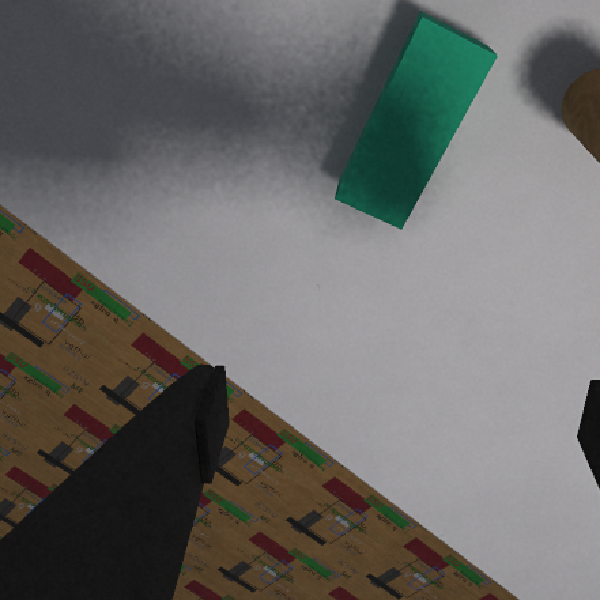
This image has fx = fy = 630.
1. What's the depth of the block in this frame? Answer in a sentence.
The depth is 220 mm.
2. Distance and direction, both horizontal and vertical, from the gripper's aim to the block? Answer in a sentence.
Jog 7 mm to the right and 41 mm up.
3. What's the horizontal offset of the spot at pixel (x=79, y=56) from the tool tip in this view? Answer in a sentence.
It's 119 mm to the left.
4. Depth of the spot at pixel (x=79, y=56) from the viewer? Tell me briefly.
Roughly 240 mm.
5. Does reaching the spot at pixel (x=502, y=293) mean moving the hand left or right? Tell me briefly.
right
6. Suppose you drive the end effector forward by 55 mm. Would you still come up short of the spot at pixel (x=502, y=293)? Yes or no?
yes
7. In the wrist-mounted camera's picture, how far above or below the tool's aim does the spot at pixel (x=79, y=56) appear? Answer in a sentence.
That's 58 mm up, gripper frame.
